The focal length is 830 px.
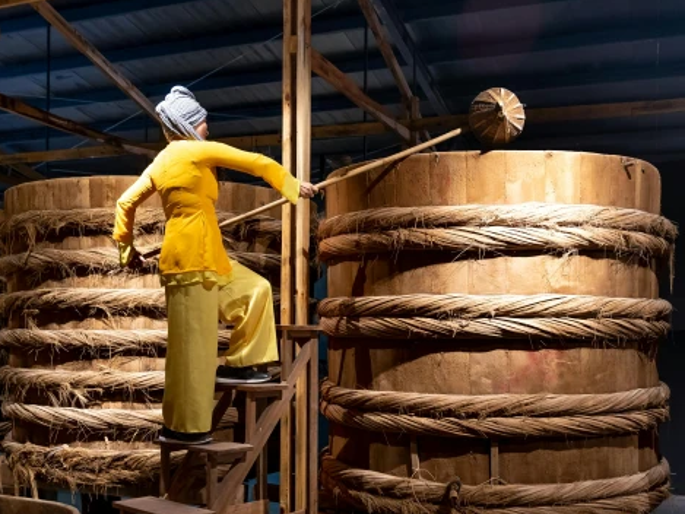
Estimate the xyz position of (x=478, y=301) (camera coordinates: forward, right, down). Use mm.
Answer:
(3799, 625, 205)

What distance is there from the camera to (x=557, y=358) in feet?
12.6

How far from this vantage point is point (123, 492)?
463cm

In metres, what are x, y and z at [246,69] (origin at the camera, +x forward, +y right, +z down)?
(7.92, -0.90, -1.75)

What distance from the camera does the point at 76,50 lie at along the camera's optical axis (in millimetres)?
7621

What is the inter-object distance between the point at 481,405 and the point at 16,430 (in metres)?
2.88

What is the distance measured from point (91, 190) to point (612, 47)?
176 inches

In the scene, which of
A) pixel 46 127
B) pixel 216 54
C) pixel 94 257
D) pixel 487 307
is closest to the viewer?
pixel 487 307

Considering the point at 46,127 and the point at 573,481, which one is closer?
the point at 573,481

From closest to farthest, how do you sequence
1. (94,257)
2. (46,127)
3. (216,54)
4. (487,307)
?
(487,307) < (94,257) < (216,54) < (46,127)

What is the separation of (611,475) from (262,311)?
1.83 m

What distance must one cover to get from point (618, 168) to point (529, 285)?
737 mm

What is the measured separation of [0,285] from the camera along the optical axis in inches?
242

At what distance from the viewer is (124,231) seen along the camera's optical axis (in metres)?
4.02

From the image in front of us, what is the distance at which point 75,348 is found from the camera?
472 centimetres

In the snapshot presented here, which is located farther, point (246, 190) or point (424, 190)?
point (246, 190)

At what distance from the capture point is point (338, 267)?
14.6ft

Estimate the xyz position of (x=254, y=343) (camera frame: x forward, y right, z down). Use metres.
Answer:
(3.92, -0.41, 0.41)

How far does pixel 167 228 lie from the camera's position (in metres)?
3.78

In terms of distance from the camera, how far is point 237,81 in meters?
8.12

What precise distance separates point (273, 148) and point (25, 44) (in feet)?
9.62

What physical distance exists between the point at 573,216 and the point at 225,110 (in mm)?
5643

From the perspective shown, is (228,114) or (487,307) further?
(228,114)
